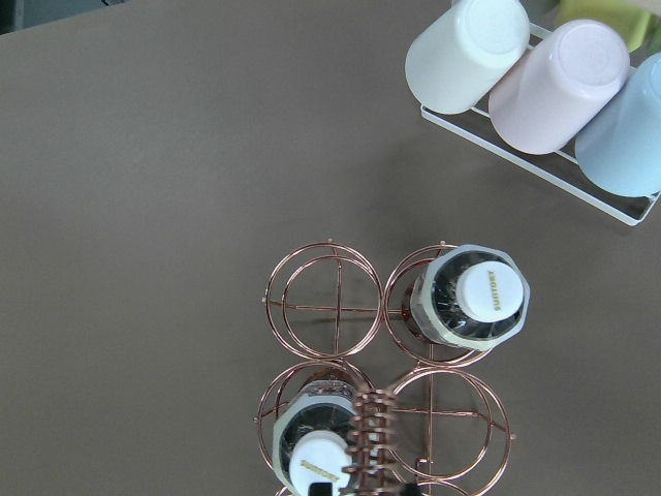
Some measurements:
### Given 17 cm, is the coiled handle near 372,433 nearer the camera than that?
Nope

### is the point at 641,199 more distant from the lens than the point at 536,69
Yep

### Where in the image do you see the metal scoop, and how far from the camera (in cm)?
I'd need a view that shows the metal scoop, and this one doesn't.

